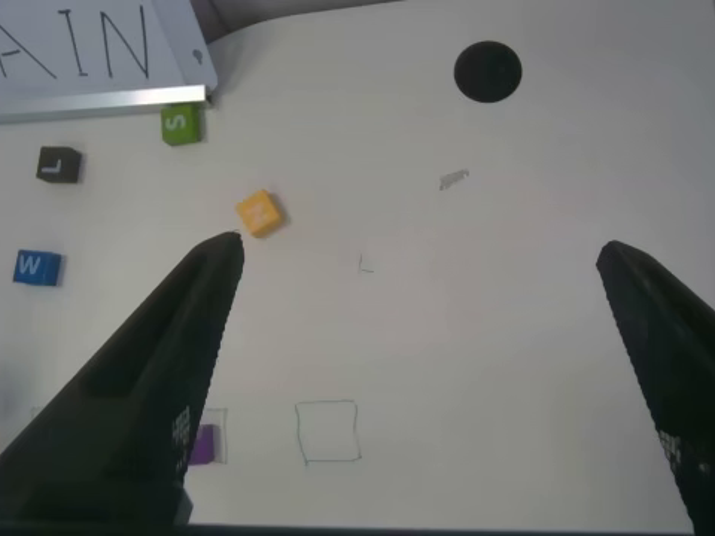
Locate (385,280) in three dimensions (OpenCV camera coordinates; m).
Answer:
(0.024, 0.011, 0.405)

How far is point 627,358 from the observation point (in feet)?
1.21

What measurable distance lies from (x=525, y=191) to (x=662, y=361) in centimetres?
32.8

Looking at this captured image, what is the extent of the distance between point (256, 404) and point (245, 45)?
32.5 centimetres

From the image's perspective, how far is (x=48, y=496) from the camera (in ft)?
0.21

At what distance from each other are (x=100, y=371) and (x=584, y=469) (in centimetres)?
38.0

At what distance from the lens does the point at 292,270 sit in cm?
41.7

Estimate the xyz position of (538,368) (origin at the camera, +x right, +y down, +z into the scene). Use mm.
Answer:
(145, 80, 377)

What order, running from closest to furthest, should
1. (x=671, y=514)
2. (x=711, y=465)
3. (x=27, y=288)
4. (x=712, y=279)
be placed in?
(x=711, y=465) → (x=671, y=514) → (x=712, y=279) → (x=27, y=288)

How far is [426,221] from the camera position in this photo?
0.41 m

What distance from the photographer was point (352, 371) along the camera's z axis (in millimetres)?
397

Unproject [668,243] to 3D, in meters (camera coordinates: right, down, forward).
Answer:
(0.253, -0.020, 0.378)

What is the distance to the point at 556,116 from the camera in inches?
16.04

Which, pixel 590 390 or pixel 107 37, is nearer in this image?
pixel 590 390

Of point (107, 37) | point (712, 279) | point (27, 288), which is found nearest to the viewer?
point (712, 279)

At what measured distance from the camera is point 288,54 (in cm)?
44.9

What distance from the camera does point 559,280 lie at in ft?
1.27

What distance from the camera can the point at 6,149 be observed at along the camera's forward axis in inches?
18.66

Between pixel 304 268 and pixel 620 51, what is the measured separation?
13.10 inches

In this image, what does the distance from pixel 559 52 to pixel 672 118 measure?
11.1 cm

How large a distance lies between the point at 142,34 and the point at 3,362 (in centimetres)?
31.0

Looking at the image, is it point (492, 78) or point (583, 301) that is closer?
point (583, 301)

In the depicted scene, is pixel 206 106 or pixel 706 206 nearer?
pixel 706 206
